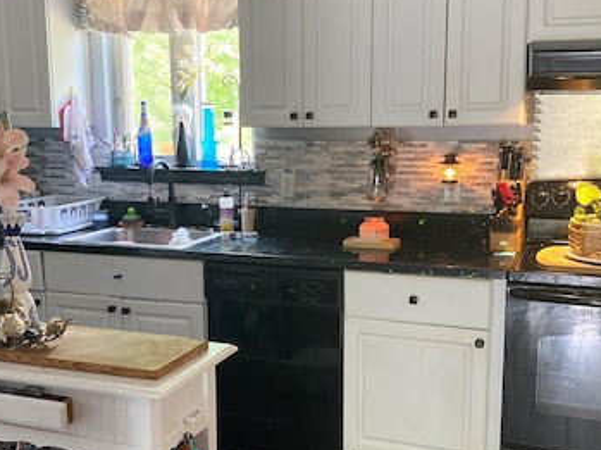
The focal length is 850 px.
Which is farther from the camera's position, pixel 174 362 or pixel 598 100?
pixel 598 100

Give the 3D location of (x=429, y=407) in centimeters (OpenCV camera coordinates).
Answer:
(50, 72, 331)

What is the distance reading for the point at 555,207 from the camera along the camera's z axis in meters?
3.63

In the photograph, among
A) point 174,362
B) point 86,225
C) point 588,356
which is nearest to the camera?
point 174,362

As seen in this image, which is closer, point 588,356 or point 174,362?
point 174,362

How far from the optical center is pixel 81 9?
169 inches

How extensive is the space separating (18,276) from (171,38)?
228cm

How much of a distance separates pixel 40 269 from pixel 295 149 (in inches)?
52.3

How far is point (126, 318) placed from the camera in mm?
3783

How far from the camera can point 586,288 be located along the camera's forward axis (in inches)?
120

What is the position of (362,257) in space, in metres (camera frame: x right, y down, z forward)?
(0.25, 0.13, 3.41)

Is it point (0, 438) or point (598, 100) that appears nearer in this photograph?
point (0, 438)

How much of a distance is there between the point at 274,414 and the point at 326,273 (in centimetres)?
67

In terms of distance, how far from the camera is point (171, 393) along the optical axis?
2.10 meters

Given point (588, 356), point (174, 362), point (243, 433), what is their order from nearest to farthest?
point (174, 362) → point (588, 356) → point (243, 433)

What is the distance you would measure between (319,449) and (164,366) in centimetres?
164

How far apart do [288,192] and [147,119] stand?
87 cm

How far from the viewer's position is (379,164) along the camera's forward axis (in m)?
3.82

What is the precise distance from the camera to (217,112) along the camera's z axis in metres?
4.25

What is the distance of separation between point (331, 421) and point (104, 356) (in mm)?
1556

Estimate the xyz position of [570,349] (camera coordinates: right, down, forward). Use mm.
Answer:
(979, 451, 3098)

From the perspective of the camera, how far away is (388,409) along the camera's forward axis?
3373 millimetres

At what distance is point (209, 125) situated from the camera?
4.24 metres
